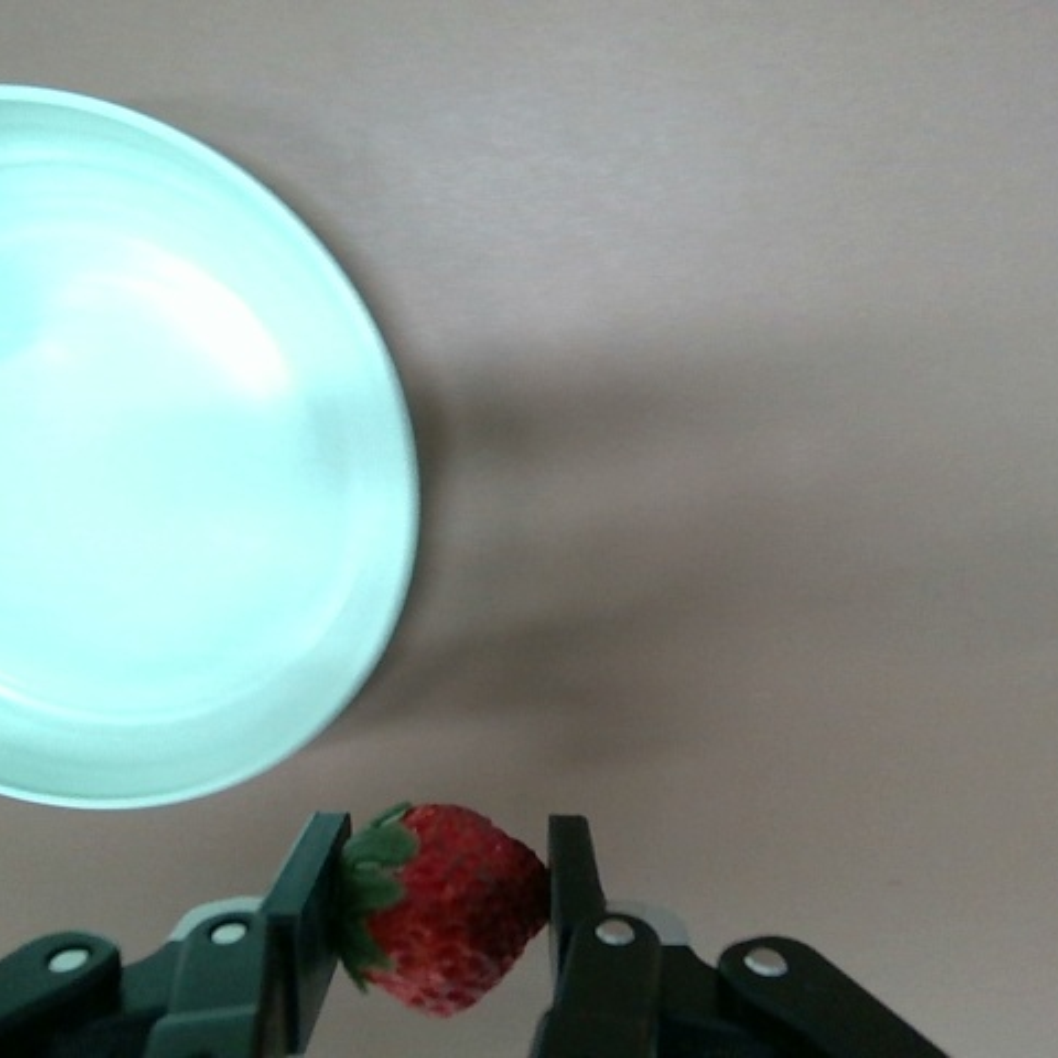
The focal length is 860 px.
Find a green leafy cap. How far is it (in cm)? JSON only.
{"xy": [371, 884], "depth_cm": 13.7}
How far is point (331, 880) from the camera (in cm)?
14.6
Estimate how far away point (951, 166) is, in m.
0.229
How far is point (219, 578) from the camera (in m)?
0.256
